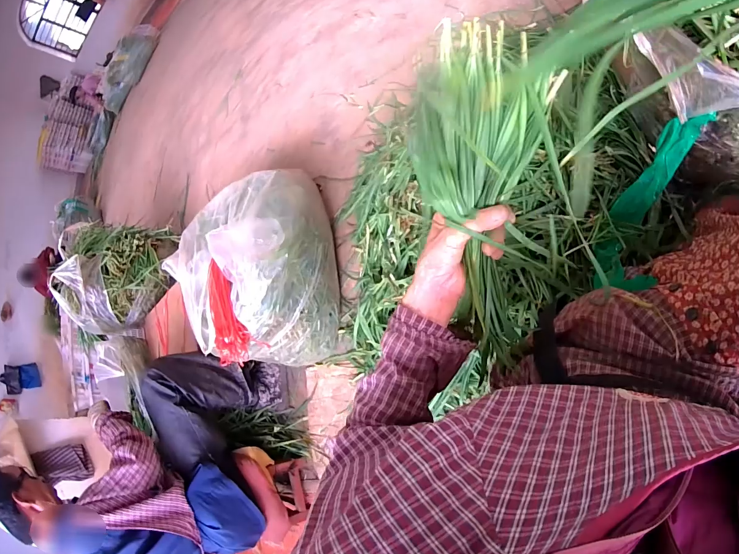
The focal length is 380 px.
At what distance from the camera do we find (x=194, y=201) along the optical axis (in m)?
1.732

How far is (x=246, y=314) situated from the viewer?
777mm

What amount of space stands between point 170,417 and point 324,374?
471 mm

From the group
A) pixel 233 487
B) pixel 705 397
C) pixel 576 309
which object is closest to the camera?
pixel 705 397

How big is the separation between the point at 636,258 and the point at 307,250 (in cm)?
67.8

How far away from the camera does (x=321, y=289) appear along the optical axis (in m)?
0.919

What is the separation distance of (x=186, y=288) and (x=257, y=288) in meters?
0.336

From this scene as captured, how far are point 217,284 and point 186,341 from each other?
38.9cm

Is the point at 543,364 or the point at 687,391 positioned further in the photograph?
the point at 543,364

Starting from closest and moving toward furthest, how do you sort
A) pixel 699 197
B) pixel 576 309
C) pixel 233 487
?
pixel 576 309 < pixel 699 197 < pixel 233 487

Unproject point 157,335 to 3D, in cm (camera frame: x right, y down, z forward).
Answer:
(-80.9, 21.5, 123.9)

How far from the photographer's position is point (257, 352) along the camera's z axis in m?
0.867

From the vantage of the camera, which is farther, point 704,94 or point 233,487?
point 233,487

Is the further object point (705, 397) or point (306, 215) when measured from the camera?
point (306, 215)

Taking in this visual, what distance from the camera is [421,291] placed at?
0.377m

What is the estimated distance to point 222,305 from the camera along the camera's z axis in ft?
2.736

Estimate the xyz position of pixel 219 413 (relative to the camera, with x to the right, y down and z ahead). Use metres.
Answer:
(-0.505, 0.428, 1.098)

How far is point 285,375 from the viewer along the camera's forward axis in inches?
46.34

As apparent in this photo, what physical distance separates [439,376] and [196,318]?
2.393 feet

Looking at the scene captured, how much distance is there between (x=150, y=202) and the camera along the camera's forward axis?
2.212 m

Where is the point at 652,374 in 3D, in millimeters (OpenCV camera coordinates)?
(289, 109, 305)

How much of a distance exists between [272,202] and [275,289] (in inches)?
8.84

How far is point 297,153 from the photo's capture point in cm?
127.8
